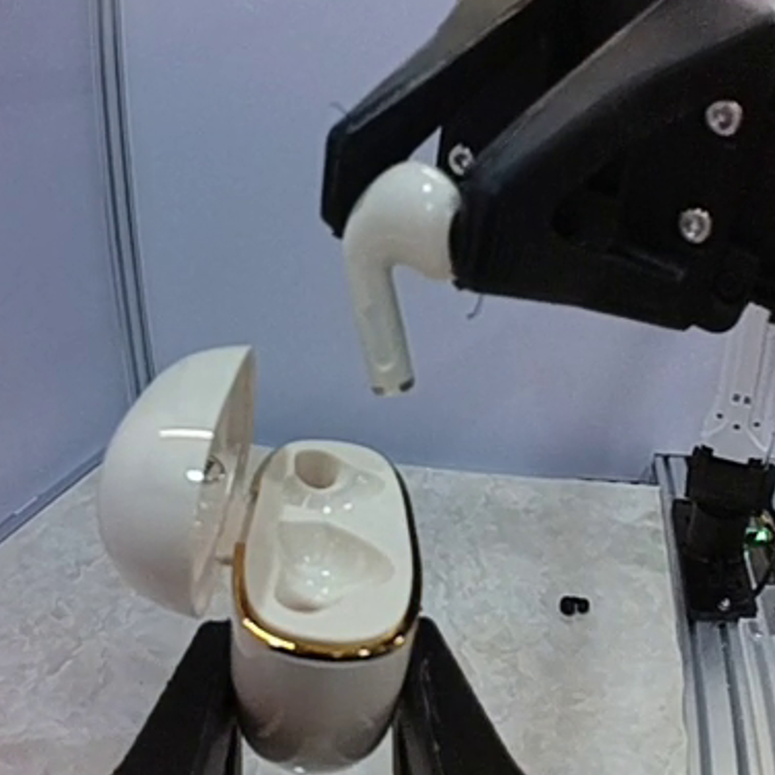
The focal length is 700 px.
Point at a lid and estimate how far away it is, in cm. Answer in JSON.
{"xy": [180, 448], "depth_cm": 8.3}
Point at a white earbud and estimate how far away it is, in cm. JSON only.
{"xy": [398, 225], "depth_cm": 8.9}
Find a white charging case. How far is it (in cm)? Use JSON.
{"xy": [312, 530], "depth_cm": 8.2}
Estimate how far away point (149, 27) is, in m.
0.893
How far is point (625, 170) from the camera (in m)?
0.121
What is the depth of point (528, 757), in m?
0.415
